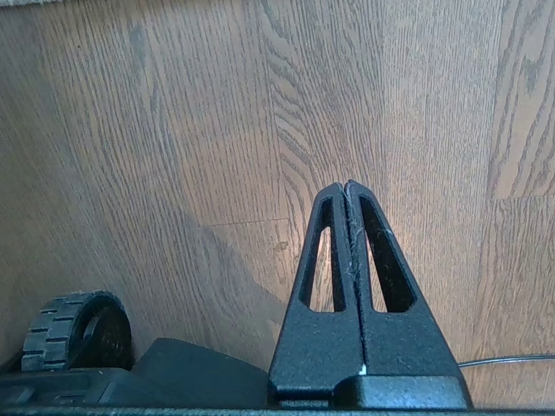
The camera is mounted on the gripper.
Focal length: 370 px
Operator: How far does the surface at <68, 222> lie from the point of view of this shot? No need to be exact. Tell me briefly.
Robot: Measured from the camera, the surface at <68, 222> is 508mm away.
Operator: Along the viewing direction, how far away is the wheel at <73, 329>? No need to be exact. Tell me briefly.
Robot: The wheel at <73, 329> is at a depth of 448mm.
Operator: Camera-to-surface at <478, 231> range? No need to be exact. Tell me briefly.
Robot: The surface at <478, 231> sits 448mm from the camera.
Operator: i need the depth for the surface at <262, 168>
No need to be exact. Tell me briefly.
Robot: The surface at <262, 168> appears at a camera distance of 451mm.
